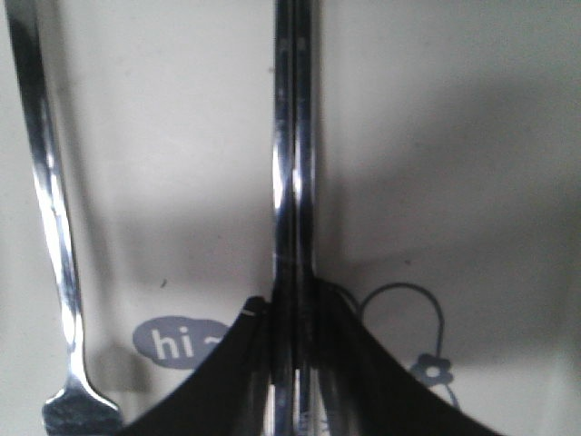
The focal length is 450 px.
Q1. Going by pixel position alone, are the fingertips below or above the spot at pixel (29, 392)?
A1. above

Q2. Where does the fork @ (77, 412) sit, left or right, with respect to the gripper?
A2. left

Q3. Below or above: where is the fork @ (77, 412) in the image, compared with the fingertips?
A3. below

